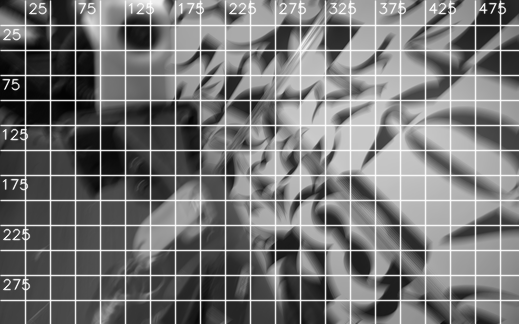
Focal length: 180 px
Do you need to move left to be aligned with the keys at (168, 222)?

Yep.

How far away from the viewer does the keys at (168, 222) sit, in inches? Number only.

4.1

